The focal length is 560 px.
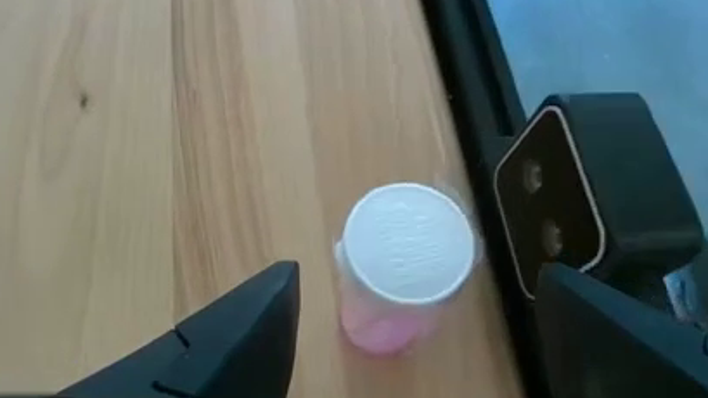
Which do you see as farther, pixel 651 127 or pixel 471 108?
pixel 471 108

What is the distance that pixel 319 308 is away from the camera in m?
0.170

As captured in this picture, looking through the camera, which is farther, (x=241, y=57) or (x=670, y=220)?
(x=241, y=57)

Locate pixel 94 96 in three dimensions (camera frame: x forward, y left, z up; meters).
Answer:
(0.198, 0.091, 0.036)

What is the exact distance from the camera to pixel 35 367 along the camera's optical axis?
0.513 ft

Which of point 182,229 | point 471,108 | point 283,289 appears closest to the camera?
point 283,289

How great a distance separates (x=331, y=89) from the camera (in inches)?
8.18

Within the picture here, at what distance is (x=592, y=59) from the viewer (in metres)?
1.282

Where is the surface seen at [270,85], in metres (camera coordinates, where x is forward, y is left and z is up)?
(0.206, 0.030, 0.042)

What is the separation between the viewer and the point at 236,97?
202mm

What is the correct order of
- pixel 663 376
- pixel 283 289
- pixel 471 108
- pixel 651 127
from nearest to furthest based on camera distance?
pixel 663 376 → pixel 283 289 → pixel 651 127 → pixel 471 108

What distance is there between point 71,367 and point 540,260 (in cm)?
13.3

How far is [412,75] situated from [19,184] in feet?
0.461

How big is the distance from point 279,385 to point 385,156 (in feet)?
0.381

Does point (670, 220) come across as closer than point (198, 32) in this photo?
Yes

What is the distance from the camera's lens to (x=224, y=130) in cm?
19.6

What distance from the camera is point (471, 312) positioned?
0.173 meters

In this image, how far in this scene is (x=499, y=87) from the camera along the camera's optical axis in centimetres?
21.1

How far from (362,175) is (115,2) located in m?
0.121

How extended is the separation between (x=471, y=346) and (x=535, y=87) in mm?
1164

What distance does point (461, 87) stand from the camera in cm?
21.1

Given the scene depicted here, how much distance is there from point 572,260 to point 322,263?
0.075 meters

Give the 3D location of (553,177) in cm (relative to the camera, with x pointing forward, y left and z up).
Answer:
(14.5, -5.2, 0.6)
